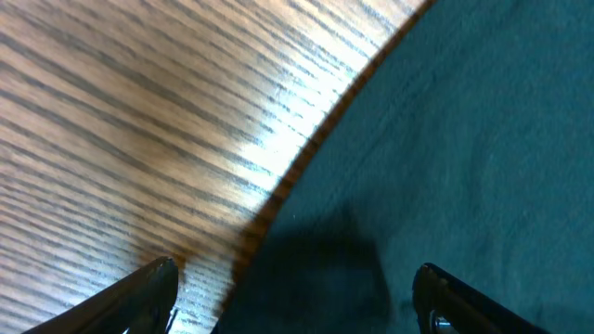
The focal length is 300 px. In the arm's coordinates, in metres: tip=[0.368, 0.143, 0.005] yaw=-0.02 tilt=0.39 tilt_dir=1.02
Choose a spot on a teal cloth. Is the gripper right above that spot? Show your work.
Teal cloth: at (446, 182)
Spot straight below the gripper: (289, 260)
Gap right in the picture ≈ 0.063 m
Gap up in the picture ≈ 0.025 m
Picture right, in the arm's axes = (cos(yaw), sin(yaw)) = (cos(-0.02), sin(-0.02)) = (1.000, -0.020)
Picture up, in the arm's axes = (-sin(yaw), cos(yaw)) = (0.020, 1.000)
Move = gap right × picture right + gap up × picture up = 0.063 × (1.000, -0.020) + 0.025 × (0.020, 1.000) = (0.064, 0.024) m
New position = tip + move = (0.368, 0.143) + (0.064, 0.024) = (0.432, 0.167) m
Length of the move = √(0.064² + 0.024²) = 0.068 m
Lined up (within 0.02 m)? 0.068 ≥ 0.02, so no
